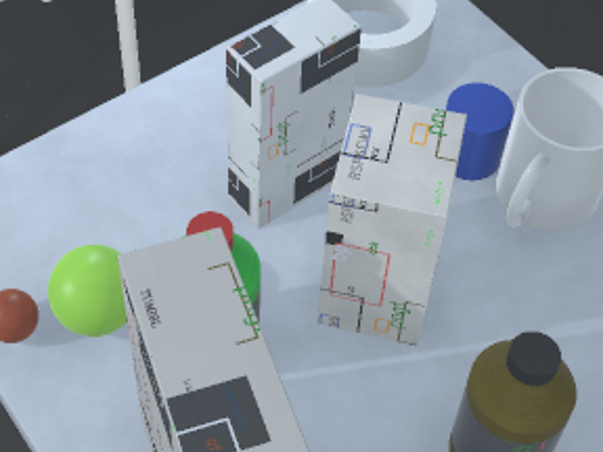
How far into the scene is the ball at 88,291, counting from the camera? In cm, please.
84.6
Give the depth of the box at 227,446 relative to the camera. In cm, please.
63.0
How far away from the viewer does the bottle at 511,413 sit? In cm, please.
76.2
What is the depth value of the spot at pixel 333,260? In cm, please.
83.7
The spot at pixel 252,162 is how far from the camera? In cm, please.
89.5
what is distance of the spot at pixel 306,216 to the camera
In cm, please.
96.5
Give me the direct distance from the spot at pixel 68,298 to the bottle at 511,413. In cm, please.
30.9
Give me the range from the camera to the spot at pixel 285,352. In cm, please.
89.6
